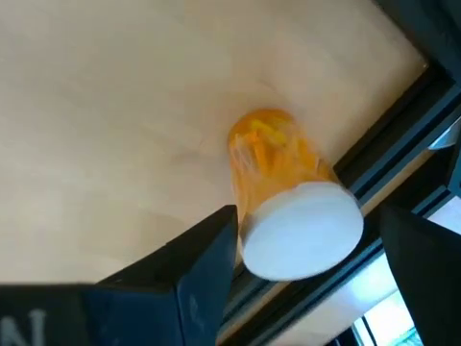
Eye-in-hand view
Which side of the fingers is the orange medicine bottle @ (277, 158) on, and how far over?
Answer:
Left: 1.0 centimeters
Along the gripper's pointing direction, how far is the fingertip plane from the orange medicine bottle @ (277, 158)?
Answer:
1.4 centimeters
